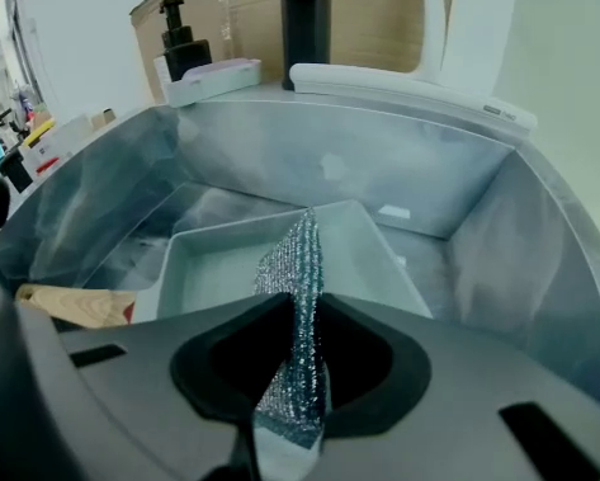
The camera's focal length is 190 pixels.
How far off is point (228, 320) from whoever took this picture?

About 3.1 inches.

Of the two, point (265, 80) and point (230, 319), which is closest to the camera?

Going with point (230, 319).

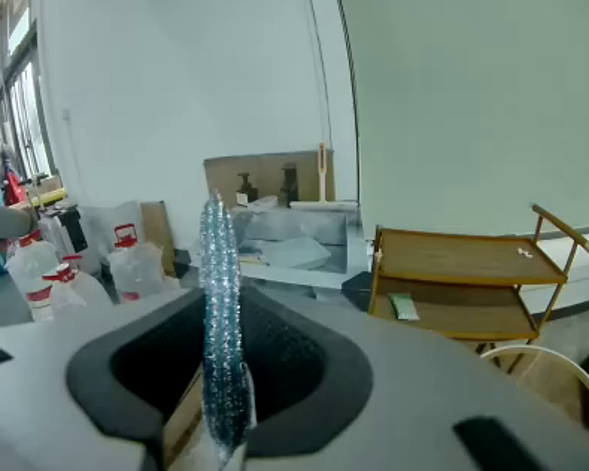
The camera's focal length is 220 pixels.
How far off is point (413, 179) from whoever took this picture?

About 38.7 inches.

Of the two, point (246, 312) and point (278, 139), which is closest to the camera?

Going with point (246, 312).

